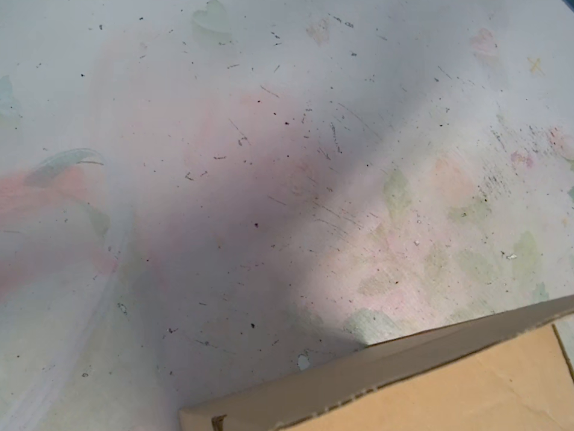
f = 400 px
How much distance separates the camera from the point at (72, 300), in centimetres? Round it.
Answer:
About 25 centimetres
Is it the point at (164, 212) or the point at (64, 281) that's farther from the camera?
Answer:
The point at (164, 212)
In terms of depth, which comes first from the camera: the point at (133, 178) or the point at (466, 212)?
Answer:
The point at (133, 178)
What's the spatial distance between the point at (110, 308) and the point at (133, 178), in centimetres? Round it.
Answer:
About 9 centimetres
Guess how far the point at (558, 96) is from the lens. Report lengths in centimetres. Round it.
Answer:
About 49 centimetres
